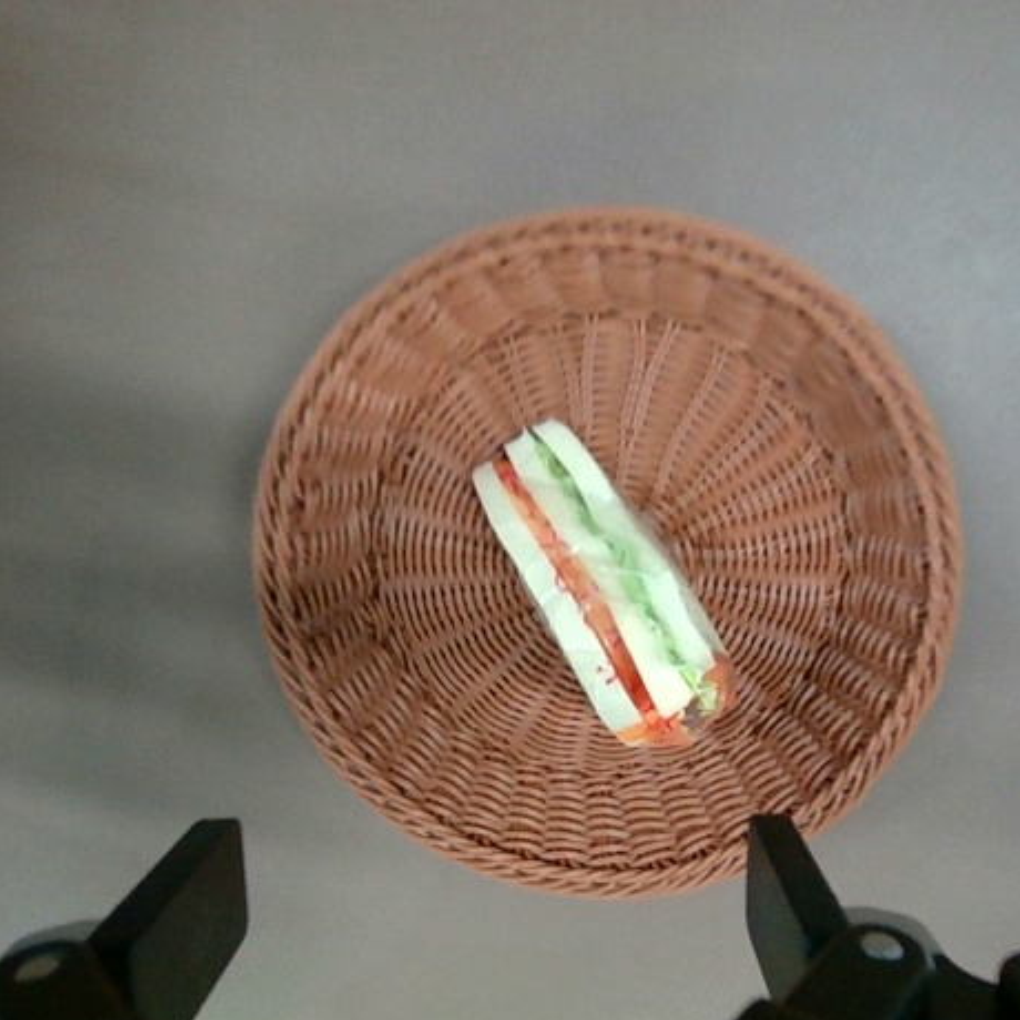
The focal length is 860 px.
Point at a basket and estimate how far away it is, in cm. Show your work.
Pixel: (347, 433)
Edges: (253, 553), (959, 553)
Span in pixels = 959 - 253 = 706 px
Actual span ~ 28.9 cm
Distance = focal length * actual span / span in pixels = 860 * 28.9 / 706 = 35.2 cm
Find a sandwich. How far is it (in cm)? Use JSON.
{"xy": [599, 590], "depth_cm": 31.2}
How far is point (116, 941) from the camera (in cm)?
11.0
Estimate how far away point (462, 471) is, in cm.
38.8
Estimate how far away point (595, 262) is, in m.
0.340
